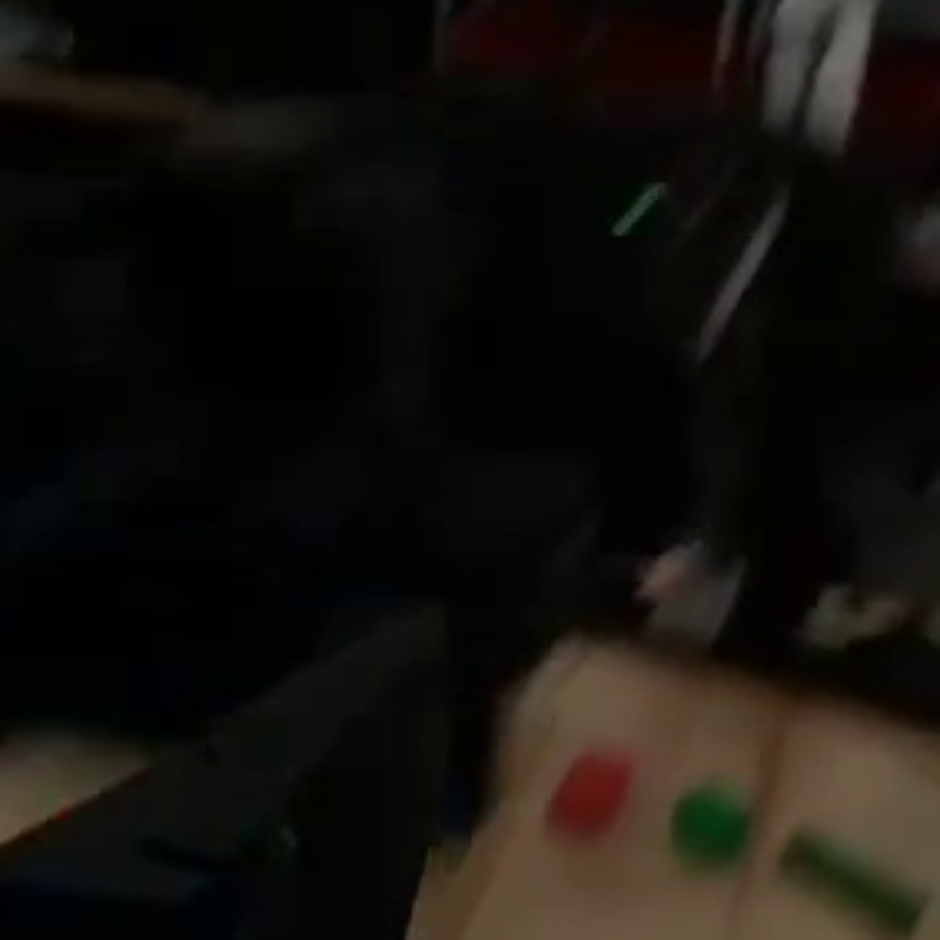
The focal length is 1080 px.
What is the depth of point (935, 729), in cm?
74.6
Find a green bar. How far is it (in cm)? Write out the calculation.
Pixel: (822, 865)
Edge pixels: (785, 848), (918, 917)
Span in the image = sqrt((918 - 785)**2 + (917 - 848)**2) = 150 px
True span ~ 7.4 cm
Distance from the camera = focal length * true span / span in the image = 1080 * 7.4 / 150 = 53.3 cm
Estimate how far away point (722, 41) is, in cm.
362.7
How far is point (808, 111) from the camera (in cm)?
251.8
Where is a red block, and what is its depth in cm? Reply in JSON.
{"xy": [586, 808], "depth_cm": 57.9}
